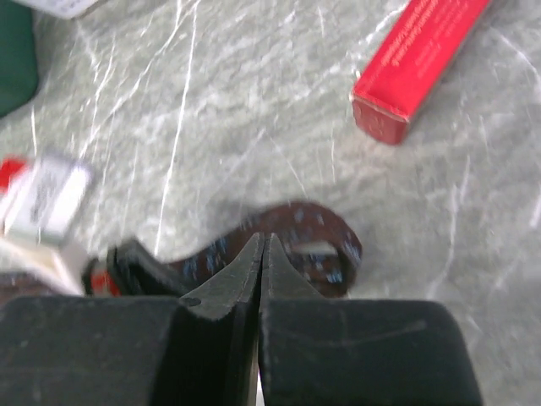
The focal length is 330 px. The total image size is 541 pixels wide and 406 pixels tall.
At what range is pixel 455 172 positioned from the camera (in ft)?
0.732

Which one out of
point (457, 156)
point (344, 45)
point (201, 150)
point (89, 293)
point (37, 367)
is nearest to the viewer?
point (37, 367)

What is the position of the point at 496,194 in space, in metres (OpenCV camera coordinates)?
(0.142, -0.004, 0.213)

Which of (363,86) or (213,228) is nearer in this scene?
(363,86)

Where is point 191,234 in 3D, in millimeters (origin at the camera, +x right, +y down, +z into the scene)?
(-72, 28, 279)

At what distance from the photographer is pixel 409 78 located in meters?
0.193

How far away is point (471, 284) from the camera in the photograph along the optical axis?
8.26 inches

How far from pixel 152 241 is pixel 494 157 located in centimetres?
27.1

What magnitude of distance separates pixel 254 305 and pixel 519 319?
201 millimetres

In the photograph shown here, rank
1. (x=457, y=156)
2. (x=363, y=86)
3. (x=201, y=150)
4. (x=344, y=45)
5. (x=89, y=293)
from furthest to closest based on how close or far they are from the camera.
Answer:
(x=201, y=150) → (x=344, y=45) → (x=457, y=156) → (x=363, y=86) → (x=89, y=293)

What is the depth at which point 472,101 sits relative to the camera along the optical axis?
227 mm

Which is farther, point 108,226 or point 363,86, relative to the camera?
point 108,226

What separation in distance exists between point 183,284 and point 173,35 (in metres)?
0.251

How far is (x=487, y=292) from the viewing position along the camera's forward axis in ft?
0.677

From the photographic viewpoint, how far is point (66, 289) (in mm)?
154

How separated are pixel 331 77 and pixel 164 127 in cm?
15.6

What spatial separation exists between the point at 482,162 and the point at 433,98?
2.21 inches

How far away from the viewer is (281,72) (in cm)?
27.7

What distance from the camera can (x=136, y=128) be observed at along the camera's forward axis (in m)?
0.316

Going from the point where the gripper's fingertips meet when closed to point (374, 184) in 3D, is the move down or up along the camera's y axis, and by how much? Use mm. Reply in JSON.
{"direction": "up", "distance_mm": 30}

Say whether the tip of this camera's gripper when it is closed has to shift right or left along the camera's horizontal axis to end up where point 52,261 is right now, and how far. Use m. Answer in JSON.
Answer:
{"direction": "left", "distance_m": 0.096}

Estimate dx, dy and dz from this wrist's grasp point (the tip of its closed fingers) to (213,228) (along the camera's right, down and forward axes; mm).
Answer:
(-47, 4, 124)

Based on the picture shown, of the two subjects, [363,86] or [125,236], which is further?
[125,236]

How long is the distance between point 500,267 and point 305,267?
122mm

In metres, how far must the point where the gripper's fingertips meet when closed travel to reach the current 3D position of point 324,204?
0.108

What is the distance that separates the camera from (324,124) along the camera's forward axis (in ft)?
0.846

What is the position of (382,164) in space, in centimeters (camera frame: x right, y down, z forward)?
(7.6, -2.6, 23.9)
